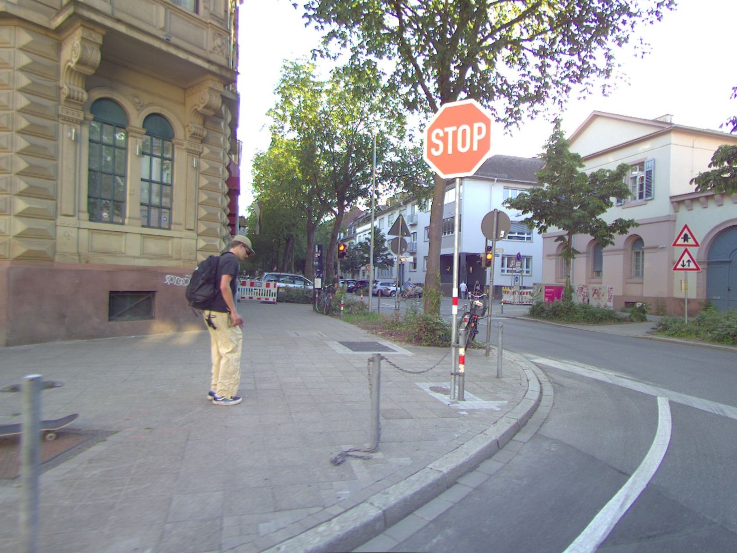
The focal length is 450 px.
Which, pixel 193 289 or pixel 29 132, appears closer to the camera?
pixel 193 289

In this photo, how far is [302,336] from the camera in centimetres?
881

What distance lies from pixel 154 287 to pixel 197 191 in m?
2.17

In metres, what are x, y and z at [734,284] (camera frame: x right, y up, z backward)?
(15.51, -0.32, -18.76)

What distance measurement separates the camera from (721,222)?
19.3 m

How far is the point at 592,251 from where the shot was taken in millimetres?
26155

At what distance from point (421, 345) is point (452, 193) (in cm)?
3590

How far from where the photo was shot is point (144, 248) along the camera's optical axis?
9062 mm

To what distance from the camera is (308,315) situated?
1361cm

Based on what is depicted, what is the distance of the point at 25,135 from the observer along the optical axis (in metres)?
7.47

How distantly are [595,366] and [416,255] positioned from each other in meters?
43.0

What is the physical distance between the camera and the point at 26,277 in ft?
24.7

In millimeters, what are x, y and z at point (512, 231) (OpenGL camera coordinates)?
(13717, 4126, -42591)

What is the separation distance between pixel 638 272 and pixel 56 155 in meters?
24.4

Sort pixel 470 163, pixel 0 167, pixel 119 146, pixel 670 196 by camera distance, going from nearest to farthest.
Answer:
pixel 470 163, pixel 0 167, pixel 119 146, pixel 670 196

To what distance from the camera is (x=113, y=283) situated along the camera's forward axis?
854 cm

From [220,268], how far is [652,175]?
2374cm

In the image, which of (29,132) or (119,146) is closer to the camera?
(29,132)

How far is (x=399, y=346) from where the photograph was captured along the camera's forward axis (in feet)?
27.5

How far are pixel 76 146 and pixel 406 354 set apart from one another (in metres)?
6.75

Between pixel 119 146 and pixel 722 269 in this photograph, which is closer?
pixel 119 146

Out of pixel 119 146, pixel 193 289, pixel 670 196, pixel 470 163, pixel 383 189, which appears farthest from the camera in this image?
pixel 383 189

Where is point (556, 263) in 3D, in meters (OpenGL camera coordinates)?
(12.11, 0.80, -28.90)
